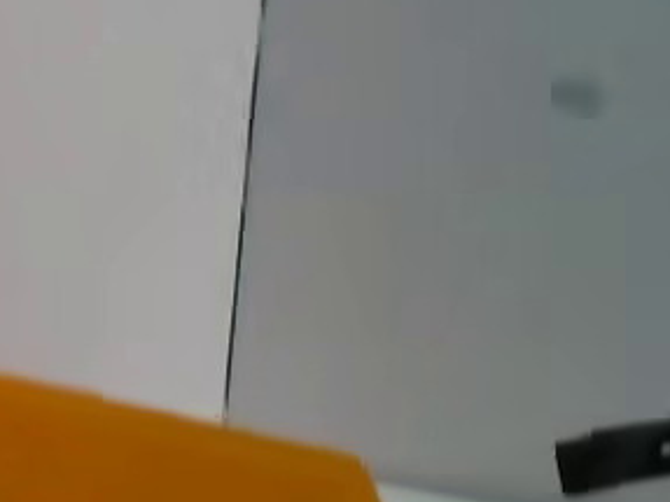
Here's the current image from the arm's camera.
| depth reading for pixel 412,22 | 88.8 centimetres |
| range to pixel 176,159 | 82.0 centimetres |
| distance from camera to pixel 542,253 | 86.5 centimetres |
| distance camera to pixel 535,71 | 86.5 centimetres |
| pixel 423,183 distance to camera | 88.6 centimetres |
| pixel 423,52 depth (from camera) | 88.5 centimetres |
| pixel 605,185 depth value | 85.4 centimetres |
